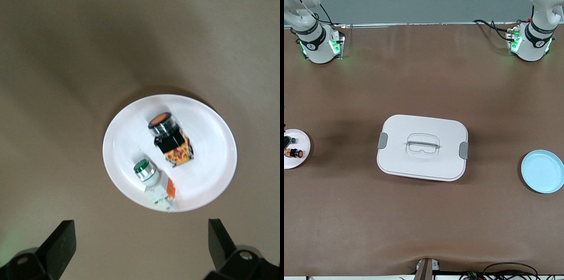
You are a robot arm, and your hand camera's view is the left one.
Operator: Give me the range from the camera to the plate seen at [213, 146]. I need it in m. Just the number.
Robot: 0.307
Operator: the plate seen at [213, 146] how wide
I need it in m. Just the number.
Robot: 0.186
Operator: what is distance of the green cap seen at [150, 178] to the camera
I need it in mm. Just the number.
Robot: 315
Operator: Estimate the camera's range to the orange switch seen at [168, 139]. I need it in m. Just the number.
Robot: 0.284
